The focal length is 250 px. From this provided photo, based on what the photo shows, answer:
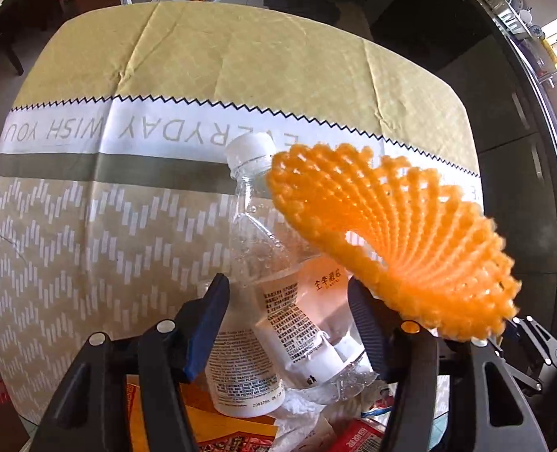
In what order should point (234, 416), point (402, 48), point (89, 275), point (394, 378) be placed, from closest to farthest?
point (394, 378), point (234, 416), point (89, 275), point (402, 48)

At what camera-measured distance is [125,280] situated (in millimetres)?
146

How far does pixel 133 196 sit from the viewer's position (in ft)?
0.499

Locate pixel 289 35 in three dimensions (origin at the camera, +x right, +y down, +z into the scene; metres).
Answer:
(0.009, -0.193, 0.196)

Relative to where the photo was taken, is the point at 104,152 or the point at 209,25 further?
the point at 209,25

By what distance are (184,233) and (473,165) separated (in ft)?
1.171

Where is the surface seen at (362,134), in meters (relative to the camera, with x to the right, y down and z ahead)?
(0.076, -0.083, 0.203)

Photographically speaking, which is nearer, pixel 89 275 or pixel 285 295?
pixel 285 295

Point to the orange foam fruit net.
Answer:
(395, 241)

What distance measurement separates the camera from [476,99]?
0.561 m

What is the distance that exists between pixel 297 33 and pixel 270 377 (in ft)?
0.974

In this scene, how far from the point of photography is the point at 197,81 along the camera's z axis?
17.0 centimetres

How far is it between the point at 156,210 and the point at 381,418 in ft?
0.951

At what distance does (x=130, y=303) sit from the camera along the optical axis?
145mm

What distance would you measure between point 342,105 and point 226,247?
0.526 feet

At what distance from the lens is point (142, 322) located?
146 millimetres

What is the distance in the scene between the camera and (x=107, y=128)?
0.487 feet

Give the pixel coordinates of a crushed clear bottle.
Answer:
(258, 233)

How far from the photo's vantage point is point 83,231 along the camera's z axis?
14.0cm
